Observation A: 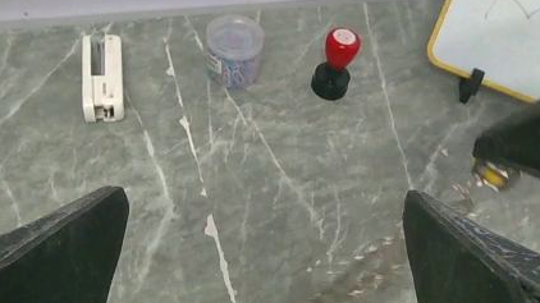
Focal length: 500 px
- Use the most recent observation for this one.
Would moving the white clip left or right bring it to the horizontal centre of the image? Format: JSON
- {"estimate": "right"}
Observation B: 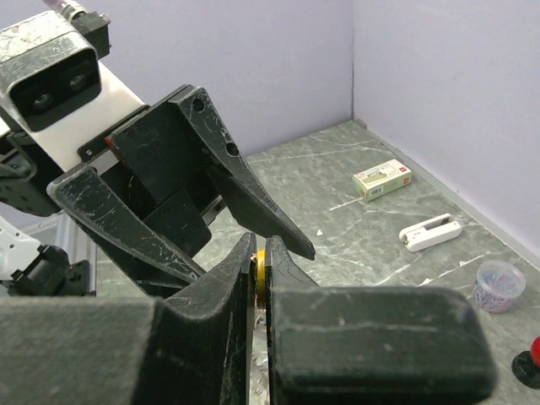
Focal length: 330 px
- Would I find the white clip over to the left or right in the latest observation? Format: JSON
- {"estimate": "right"}
